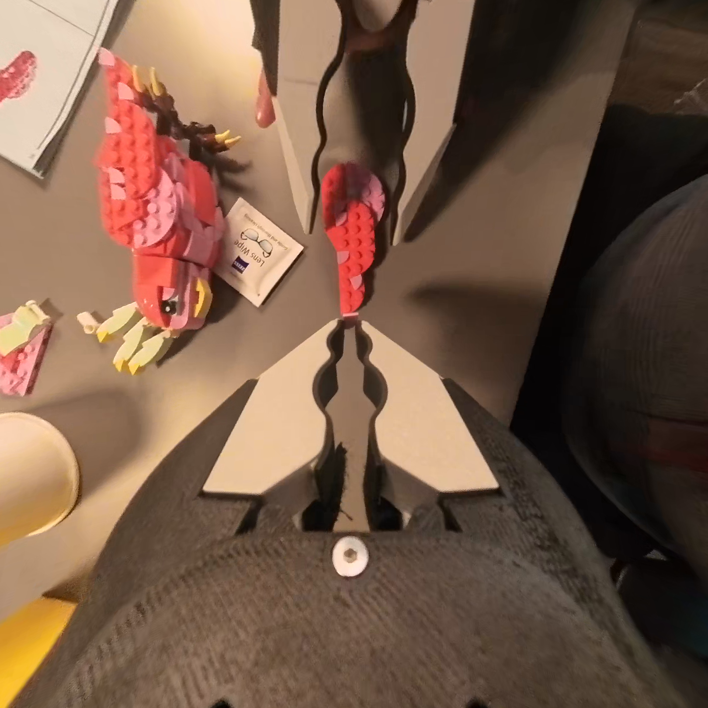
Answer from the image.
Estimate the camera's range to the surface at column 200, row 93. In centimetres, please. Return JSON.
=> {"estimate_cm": 19.6}
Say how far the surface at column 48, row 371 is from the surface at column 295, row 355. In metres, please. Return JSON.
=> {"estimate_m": 0.220}
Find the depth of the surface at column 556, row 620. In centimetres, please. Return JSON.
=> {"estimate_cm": 4.3}
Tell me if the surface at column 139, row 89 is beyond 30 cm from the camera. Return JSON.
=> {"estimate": false}
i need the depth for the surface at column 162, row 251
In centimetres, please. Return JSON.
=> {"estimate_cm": 16.5}
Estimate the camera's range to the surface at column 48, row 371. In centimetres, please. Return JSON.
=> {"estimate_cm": 20.9}
